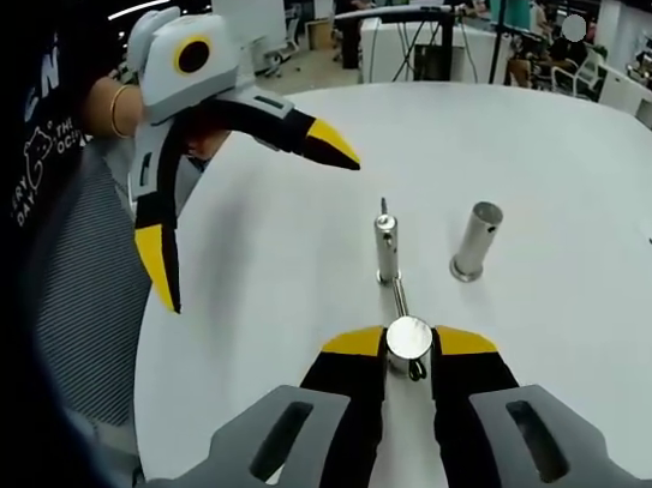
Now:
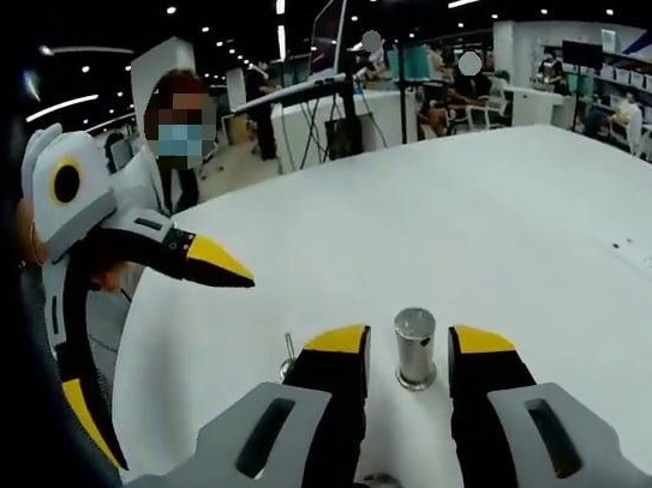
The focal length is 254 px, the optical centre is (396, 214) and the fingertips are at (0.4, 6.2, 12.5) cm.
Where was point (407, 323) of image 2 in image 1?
[481, 212]
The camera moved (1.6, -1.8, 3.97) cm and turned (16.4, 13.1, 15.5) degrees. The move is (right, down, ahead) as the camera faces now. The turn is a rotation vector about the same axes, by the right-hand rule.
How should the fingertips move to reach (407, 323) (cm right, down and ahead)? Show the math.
Match in image 1: (481, 212)
Lens distortion: too large to triangulate
Depth ≈ 10.9 cm
Right of the camera ≈ 0.5 cm
Down from the camera ≈ 5.0 cm
Offset = (right, down, depth) - fingertips = (0.5, 5.0, 10.9) - (0.4, 6.2, 12.5) = (0.1, -1.2, -1.6) cm
Between the fingers? maybe
